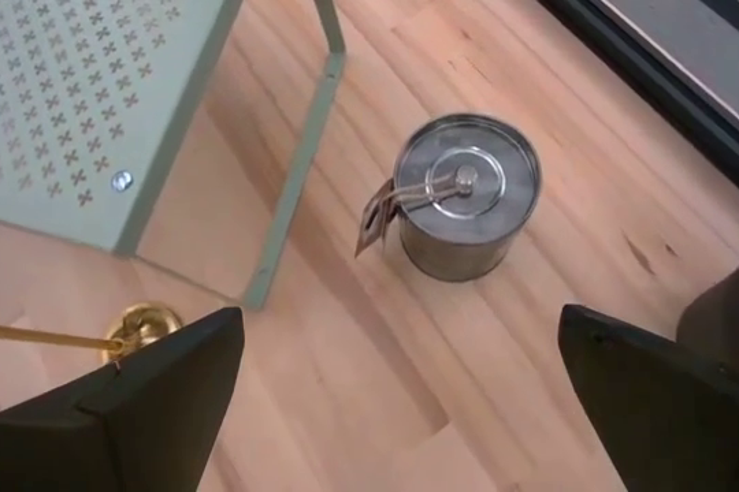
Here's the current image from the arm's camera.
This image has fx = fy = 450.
jaws left of the silver can at (465, 196)? Format: JSON

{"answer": true}

Quick question: if the gripper goes left, does it move toward the holder at (133, 332)? Format: JSON

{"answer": true}

Which direction on screen, down or up, brings the holder at (133, 332) to the silver can at (465, 196)? Format: JSON

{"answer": "up"}

